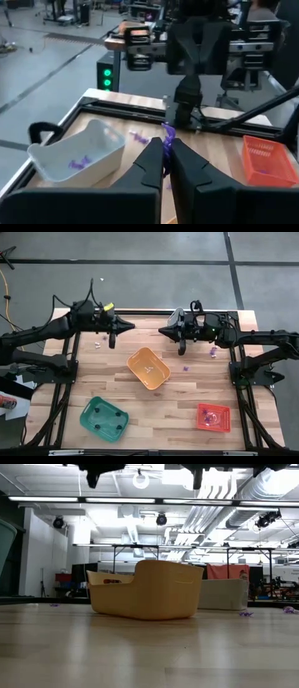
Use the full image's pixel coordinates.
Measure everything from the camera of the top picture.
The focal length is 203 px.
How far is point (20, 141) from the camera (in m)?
1.75
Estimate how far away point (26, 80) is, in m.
2.73
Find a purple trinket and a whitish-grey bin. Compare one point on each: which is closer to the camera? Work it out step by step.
Purple trinket: pixel (168, 142), depth ≈ 9.7 cm
Whitish-grey bin: pixel (75, 152), depth ≈ 53.5 cm
Comparison: 9.7 < 53.5
Closer: purple trinket
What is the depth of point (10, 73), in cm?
287.6
